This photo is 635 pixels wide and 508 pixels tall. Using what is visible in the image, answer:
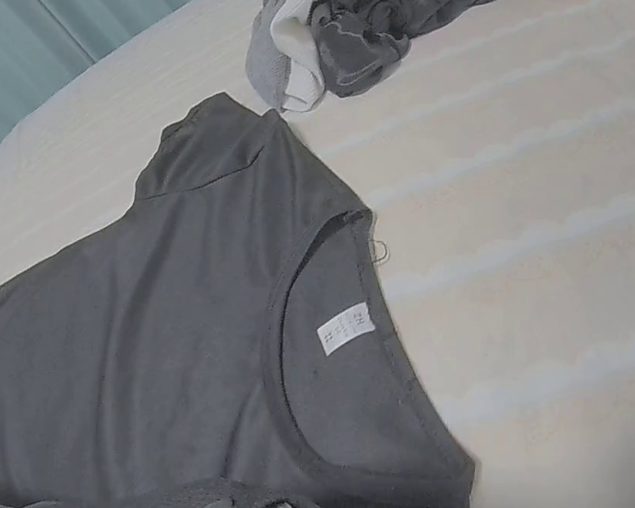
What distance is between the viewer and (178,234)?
345mm

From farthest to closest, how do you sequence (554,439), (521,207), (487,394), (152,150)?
(152,150) → (521,207) → (487,394) → (554,439)

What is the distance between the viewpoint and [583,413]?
158 mm

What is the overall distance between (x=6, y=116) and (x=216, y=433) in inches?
86.16

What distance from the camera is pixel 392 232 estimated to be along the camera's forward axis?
10.43 inches

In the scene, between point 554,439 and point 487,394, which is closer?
point 554,439

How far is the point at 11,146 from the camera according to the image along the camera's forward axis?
1.093 m

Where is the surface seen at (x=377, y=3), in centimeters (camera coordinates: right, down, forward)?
(6.9, -25.4, 37.9)

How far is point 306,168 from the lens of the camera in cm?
31.7

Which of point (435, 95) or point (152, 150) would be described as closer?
point (435, 95)

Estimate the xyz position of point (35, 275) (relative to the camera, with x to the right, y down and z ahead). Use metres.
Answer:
(-0.351, 0.020, 0.418)

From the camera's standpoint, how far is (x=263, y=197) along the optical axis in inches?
12.78

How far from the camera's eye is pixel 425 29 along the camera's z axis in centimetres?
40.7

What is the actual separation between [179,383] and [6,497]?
0.643 feet

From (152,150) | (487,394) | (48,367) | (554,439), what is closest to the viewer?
(554,439)

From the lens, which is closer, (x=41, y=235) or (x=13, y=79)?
(x=41, y=235)

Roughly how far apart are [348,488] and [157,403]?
0.461ft

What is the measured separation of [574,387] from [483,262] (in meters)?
0.085

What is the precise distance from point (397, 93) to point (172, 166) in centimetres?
23.8

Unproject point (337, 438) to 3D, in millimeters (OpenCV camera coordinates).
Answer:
(12, 90, 185)

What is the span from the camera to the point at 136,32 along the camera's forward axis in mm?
1446

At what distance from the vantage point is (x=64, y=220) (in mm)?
493

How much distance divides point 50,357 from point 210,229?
0.197 m
